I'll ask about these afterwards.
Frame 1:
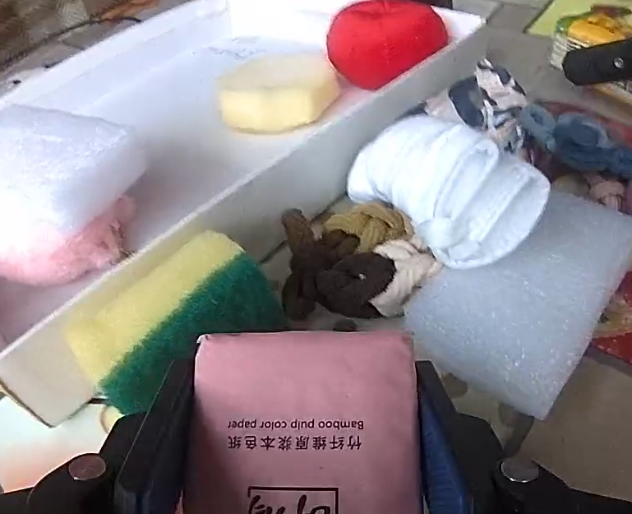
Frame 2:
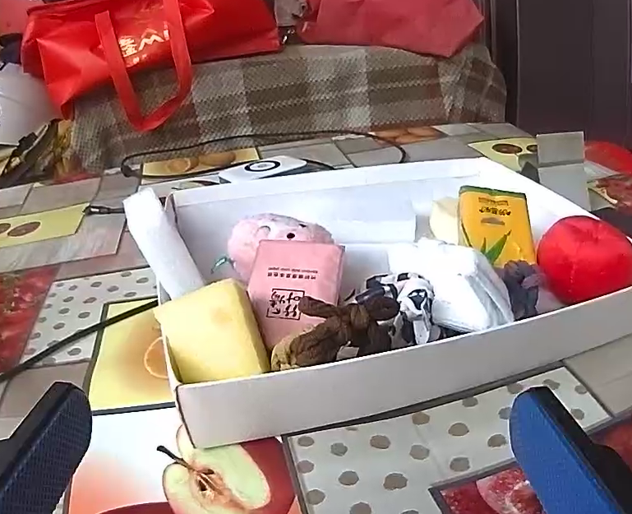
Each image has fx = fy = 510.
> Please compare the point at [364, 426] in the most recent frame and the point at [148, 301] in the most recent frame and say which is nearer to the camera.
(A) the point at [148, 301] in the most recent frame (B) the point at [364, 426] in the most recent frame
(B) the point at [364, 426] in the most recent frame
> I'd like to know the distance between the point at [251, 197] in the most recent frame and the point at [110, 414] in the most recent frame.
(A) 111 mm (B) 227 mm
(B) 227 mm
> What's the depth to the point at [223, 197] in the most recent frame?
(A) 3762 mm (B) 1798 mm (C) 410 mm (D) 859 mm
(C) 410 mm
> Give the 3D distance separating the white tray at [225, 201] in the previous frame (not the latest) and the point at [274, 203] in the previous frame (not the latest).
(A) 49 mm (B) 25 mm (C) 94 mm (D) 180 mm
(B) 25 mm
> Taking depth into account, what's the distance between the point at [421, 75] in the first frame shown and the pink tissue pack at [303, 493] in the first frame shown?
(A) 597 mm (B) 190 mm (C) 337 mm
(B) 190 mm
